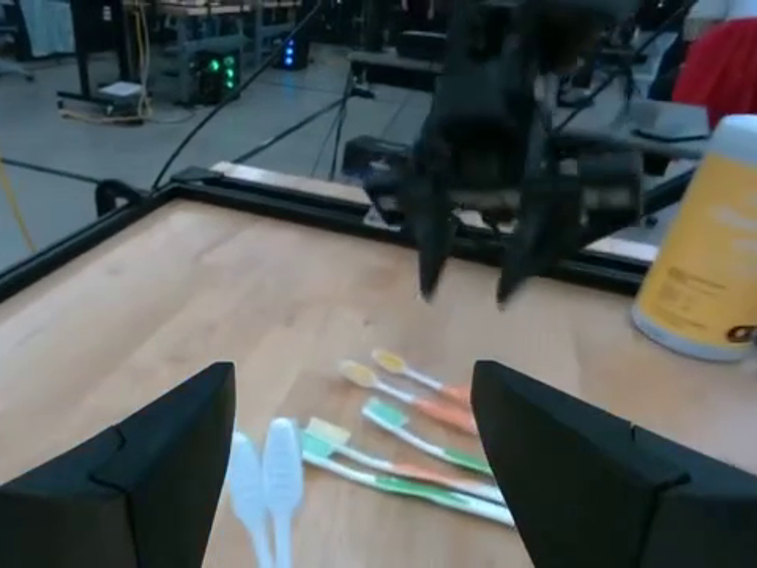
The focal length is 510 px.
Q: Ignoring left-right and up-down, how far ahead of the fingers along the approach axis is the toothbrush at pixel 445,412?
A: About 24.9 cm, forward only.
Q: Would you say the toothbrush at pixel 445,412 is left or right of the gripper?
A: Easy: right.
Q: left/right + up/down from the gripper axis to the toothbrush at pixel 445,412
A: You'd move 10.1 cm right and 17.3 cm down.
